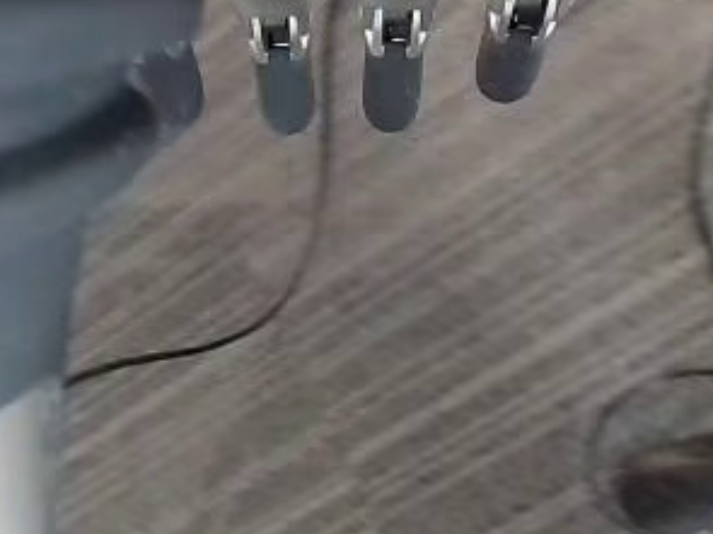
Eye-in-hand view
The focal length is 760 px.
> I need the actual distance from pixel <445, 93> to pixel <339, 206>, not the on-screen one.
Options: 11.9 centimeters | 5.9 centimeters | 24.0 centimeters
11.9 centimeters
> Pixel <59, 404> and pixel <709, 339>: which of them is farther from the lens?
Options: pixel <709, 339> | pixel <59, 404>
pixel <709, 339>
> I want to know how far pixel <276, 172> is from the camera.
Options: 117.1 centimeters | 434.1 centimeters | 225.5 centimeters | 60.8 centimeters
60.8 centimeters
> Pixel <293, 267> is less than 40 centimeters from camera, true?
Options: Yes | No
No
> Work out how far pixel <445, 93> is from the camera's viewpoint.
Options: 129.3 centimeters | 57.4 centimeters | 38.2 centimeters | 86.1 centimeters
57.4 centimeters
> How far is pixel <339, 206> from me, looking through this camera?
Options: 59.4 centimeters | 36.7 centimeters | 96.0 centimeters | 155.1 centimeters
59.4 centimeters
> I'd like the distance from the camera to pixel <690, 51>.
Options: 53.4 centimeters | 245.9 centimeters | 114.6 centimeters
53.4 centimeters
